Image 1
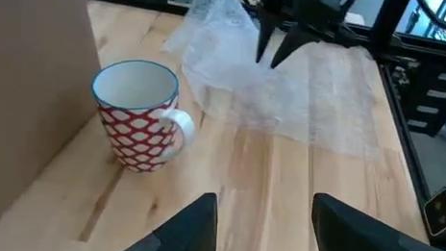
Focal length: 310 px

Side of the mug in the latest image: left.
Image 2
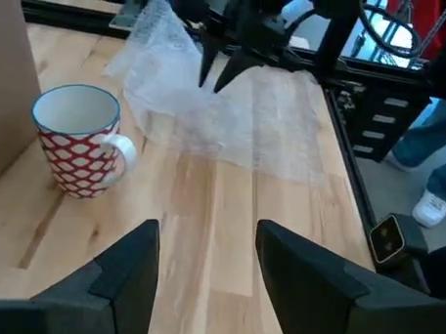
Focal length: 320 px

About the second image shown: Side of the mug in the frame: left.
